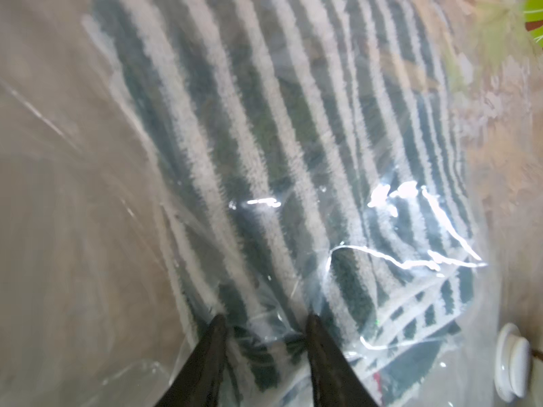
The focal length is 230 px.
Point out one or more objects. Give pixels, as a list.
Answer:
- striped towel [262, 140]

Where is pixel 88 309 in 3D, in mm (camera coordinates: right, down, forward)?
(-69, 38, 86)

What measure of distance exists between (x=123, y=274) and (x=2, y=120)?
0.212 feet

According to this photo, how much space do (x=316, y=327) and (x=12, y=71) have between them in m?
0.138

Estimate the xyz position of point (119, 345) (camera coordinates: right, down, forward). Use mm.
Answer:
(-59, 52, 89)

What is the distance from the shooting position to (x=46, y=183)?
0.268 feet

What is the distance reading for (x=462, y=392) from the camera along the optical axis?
175 mm

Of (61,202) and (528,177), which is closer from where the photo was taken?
(61,202)

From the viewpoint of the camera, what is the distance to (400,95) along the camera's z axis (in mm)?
104

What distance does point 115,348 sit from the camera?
0.089m

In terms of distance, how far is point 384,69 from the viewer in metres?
0.101

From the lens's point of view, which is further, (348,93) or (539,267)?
(539,267)

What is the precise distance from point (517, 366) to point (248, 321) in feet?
0.848

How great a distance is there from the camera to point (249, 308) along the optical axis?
101 mm

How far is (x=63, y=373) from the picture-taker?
8.2 centimetres

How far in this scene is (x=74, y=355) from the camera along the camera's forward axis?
8.4cm
